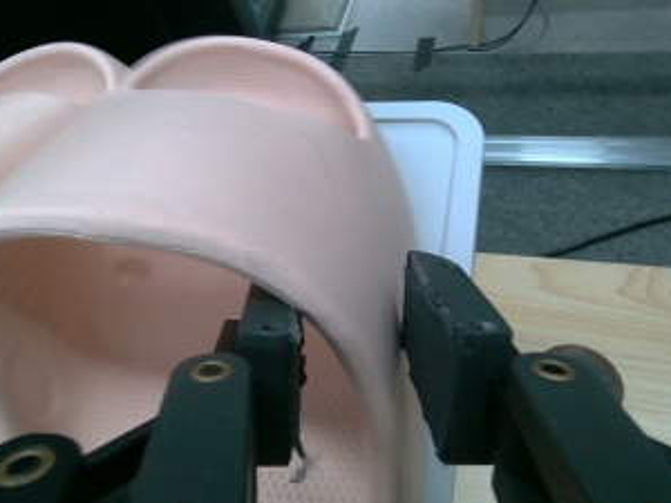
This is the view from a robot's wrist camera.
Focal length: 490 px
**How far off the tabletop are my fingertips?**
I'd estimate 21.5 centimeters.

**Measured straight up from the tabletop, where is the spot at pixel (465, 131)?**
It's 17.3 centimeters up.

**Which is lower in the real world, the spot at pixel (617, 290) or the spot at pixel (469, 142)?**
It's the spot at pixel (617, 290).

